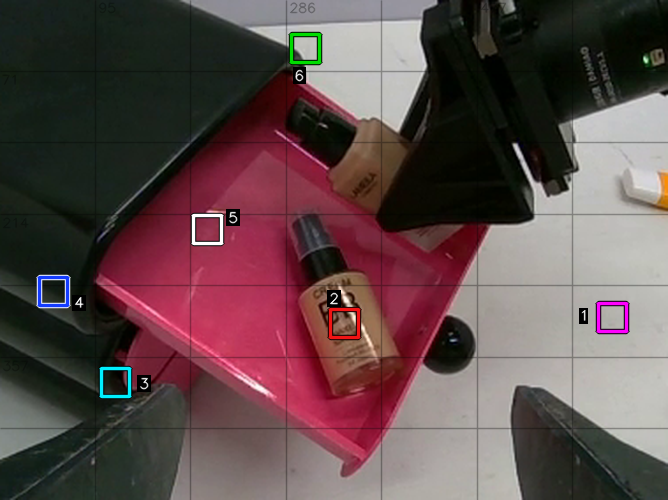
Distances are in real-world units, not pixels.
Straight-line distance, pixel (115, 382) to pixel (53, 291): 67 mm.
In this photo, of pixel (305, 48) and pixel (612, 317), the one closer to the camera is pixel (612, 317).
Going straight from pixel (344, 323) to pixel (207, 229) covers 88 mm.
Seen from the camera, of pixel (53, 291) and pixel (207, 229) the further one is pixel (207, 229).
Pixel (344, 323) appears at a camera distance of 322 mm.
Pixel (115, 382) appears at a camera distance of 335 mm.
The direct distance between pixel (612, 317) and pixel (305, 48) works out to 383 mm.
